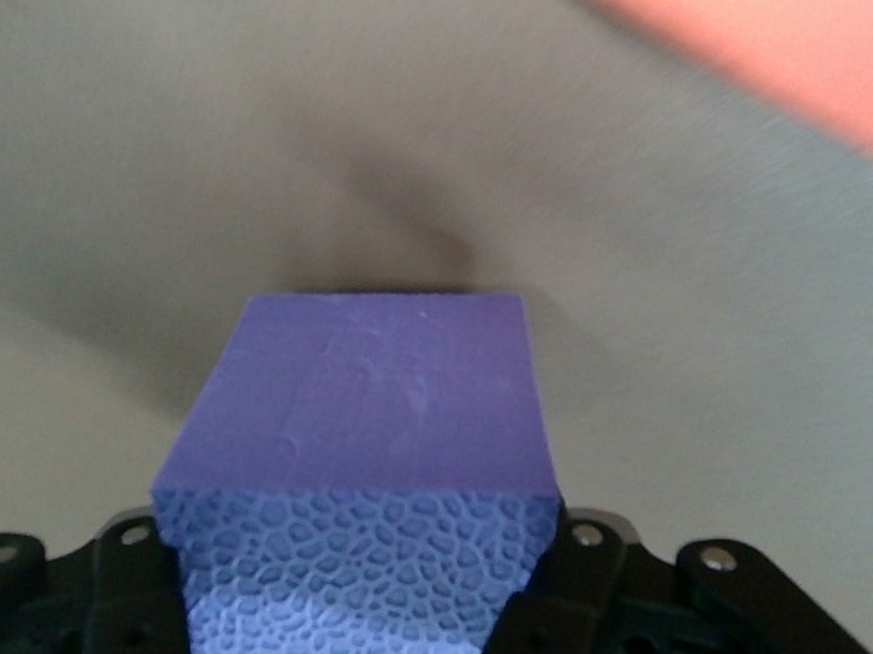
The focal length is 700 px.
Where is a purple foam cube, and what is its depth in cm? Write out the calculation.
Pixel: (357, 493)
Edge pixels: (160, 473), (553, 473)
Span in pixels = 553 - 160 = 393 px
Actual span ≈ 5.9 cm
Distance from the camera = focal length × actual span / span in pixels = 700 × 5.9 / 393 = 10.5 cm
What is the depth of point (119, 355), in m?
0.18
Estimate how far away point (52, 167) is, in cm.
16.3
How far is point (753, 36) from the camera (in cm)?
8.9
